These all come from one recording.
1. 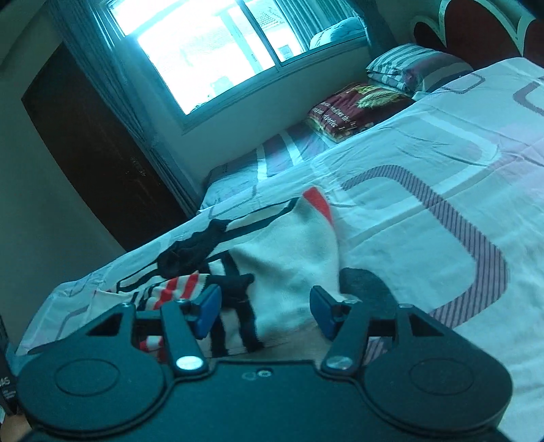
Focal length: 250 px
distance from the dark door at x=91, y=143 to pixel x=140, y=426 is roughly 235 centimeters
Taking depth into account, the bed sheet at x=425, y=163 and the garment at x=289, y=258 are 23 centimeters apart.
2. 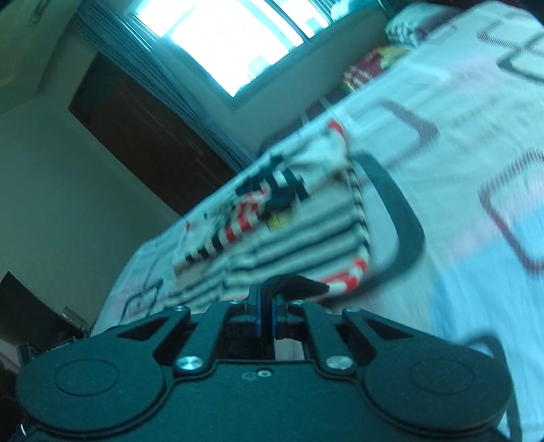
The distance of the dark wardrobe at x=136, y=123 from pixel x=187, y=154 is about 62 centimeters.
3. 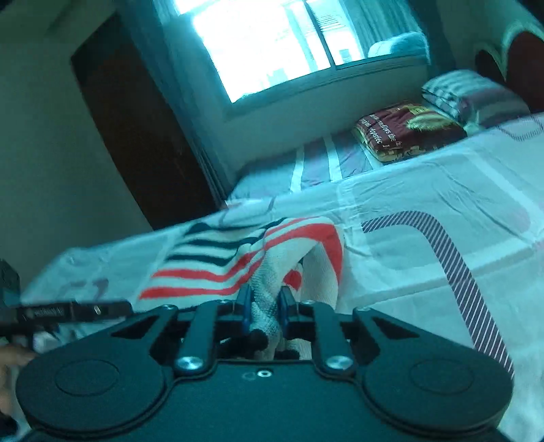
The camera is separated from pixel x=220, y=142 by 185 centimeters.
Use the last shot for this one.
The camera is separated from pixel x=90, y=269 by 57 centimeters.
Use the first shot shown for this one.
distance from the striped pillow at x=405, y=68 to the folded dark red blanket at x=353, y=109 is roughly 44 centimeters
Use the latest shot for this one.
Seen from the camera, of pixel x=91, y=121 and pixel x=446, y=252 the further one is pixel x=91, y=121.
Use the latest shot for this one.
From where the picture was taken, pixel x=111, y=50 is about 142 centimeters away.
